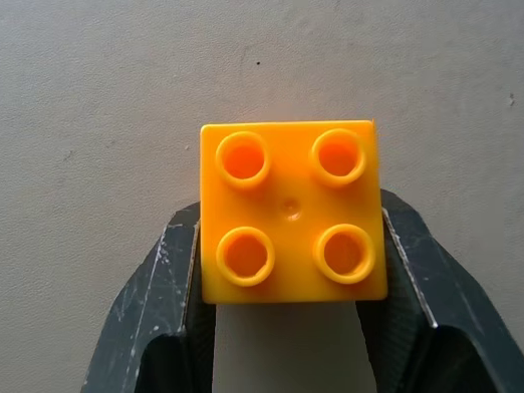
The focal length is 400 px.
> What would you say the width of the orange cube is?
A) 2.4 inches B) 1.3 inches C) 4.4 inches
B
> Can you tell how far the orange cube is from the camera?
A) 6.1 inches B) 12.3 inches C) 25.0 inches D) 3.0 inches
D
